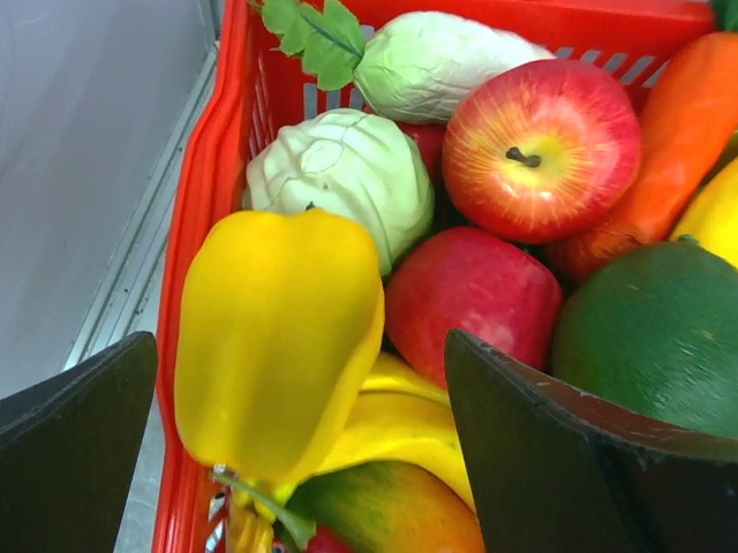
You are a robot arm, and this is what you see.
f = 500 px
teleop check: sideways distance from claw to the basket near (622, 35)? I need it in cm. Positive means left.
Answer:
-16.8
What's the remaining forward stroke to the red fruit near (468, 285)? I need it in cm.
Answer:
4.4
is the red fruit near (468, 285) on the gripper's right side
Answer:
Yes.
